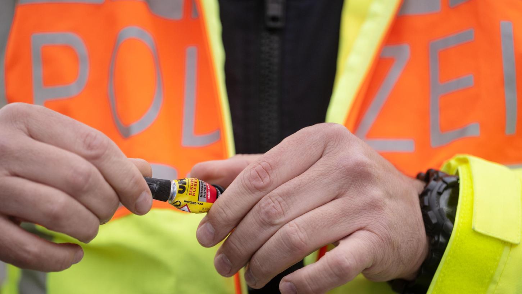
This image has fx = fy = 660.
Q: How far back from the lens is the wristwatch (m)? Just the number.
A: 0.294
